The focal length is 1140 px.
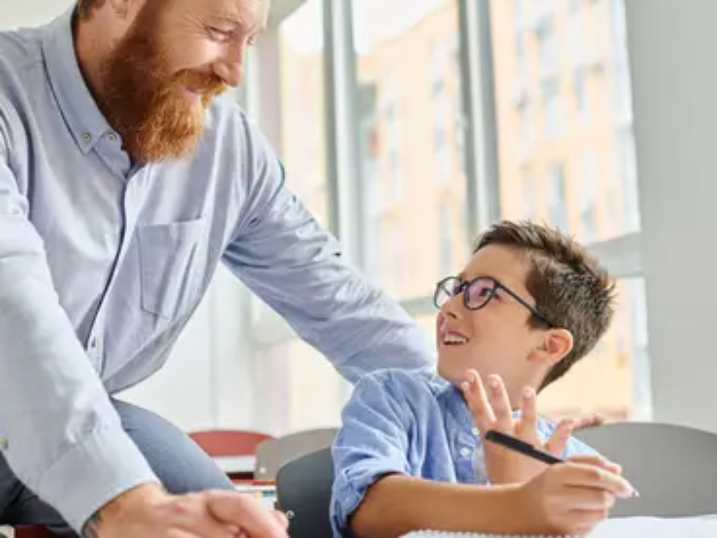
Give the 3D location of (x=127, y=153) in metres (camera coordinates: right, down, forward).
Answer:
(-0.32, -0.16, 1.58)

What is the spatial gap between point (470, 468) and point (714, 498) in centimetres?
56

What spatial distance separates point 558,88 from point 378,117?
1.43 metres

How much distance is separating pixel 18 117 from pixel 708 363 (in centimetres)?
186

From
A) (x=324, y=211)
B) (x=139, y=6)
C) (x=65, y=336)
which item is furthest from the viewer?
(x=324, y=211)

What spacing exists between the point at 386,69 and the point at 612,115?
1689 millimetres

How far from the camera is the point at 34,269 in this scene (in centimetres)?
108

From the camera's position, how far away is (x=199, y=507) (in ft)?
2.65

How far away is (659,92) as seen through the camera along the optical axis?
293 centimetres

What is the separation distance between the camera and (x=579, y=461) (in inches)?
40.5

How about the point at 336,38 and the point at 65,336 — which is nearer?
the point at 65,336

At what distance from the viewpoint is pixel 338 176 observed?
528 centimetres

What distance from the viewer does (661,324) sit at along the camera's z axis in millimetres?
2899

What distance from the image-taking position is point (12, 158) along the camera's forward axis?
1427 millimetres

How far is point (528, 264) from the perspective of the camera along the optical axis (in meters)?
1.61

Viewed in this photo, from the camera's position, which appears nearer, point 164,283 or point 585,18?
point 164,283

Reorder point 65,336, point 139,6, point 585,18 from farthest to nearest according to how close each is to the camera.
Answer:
point 585,18 > point 139,6 > point 65,336

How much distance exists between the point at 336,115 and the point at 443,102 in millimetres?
830

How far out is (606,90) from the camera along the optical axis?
359cm

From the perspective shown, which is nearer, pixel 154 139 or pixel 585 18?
pixel 154 139

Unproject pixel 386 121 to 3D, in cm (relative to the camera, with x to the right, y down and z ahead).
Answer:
(13, -66, 507)

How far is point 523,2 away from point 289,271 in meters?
2.50

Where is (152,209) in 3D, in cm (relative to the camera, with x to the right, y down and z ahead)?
(-29, -8, 162)
